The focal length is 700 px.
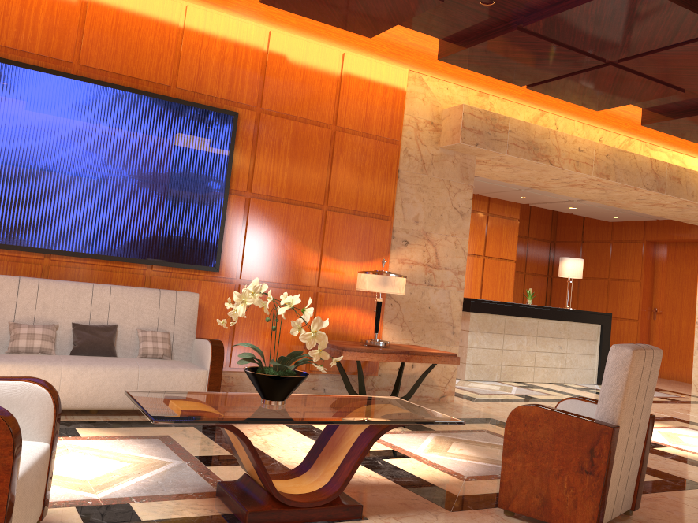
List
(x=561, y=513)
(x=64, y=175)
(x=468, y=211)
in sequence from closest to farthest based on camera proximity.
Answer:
1. (x=561, y=513)
2. (x=64, y=175)
3. (x=468, y=211)

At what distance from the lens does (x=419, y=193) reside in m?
7.42

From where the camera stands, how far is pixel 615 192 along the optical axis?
9.13 metres

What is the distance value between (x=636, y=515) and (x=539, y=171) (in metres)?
5.03

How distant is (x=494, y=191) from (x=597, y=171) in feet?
10.1

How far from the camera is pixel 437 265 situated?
755 centimetres

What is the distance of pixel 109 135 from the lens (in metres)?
5.76

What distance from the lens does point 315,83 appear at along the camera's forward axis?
265 inches

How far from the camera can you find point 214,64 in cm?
624

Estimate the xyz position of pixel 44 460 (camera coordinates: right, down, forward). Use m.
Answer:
(-1.18, 0.77, 2.80)

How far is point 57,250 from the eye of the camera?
5.58m

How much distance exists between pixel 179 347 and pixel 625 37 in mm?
4347

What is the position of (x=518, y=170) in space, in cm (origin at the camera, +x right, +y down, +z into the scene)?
(205, -110, 835)

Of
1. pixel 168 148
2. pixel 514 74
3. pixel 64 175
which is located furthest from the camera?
pixel 514 74

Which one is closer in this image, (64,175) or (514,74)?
(64,175)

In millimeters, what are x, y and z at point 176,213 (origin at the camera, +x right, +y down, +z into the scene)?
(-1484, -412, 6045)

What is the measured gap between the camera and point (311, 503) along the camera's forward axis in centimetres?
333

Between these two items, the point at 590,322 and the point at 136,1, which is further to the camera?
the point at 590,322

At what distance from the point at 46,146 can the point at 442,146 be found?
12.9 ft

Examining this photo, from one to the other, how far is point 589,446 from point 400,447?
1.91 meters

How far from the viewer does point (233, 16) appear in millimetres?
6333

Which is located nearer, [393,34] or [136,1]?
[136,1]

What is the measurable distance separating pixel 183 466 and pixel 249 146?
323 cm
